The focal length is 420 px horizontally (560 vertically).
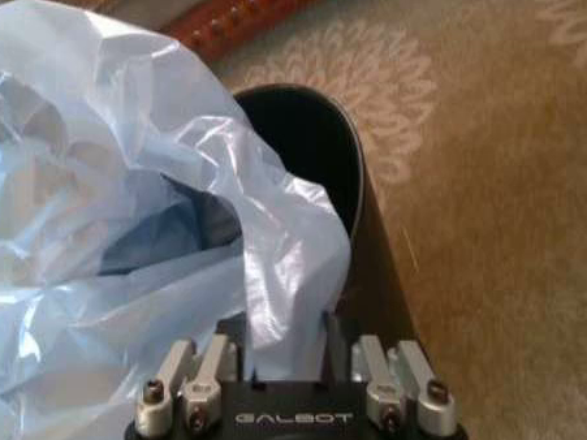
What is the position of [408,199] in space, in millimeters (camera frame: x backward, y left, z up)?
(-583, -152, 21)

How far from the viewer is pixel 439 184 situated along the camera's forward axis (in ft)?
1.885

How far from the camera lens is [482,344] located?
1.510 feet

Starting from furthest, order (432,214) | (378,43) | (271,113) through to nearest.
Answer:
(378,43), (432,214), (271,113)

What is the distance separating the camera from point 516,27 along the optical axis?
0.651 meters

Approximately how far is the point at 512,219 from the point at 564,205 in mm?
52

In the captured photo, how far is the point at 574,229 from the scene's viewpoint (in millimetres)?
477

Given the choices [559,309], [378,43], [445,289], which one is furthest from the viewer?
[378,43]

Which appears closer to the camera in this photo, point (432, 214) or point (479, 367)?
point (479, 367)

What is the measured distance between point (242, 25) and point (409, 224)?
43.8cm

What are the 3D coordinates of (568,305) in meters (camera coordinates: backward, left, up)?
(-0.445, -0.271, -0.063)

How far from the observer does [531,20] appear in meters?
0.647

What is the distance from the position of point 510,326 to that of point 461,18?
1.385 feet

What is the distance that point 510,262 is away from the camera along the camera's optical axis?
48.8 cm

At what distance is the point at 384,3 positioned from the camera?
2.700 feet

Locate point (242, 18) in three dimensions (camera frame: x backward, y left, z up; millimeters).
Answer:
(-785, 97, 286)

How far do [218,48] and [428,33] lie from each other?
38.9 cm

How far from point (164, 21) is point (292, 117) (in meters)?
0.524

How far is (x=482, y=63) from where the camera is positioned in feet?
2.122

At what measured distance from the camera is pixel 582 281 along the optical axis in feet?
1.476

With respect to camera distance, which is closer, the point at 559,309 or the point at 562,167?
the point at 559,309

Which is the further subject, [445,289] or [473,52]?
[473,52]

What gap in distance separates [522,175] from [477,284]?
4.95 inches
